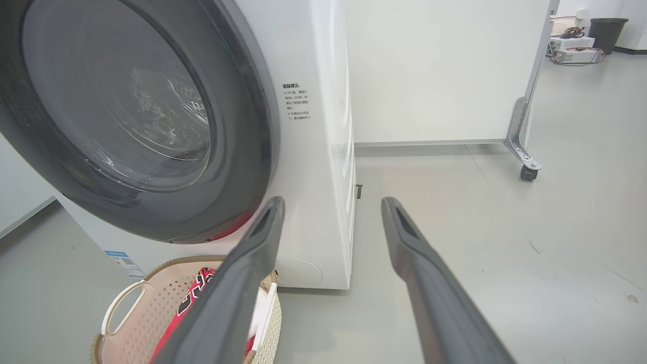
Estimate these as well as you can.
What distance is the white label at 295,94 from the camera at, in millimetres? About 307 millimetres
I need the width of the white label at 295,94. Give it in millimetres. About 32 millimetres
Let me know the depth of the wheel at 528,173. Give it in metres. About 0.795 metres
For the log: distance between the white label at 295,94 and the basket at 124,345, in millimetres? About 520 millimetres
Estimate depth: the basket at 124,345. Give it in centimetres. About 42.3 centimetres
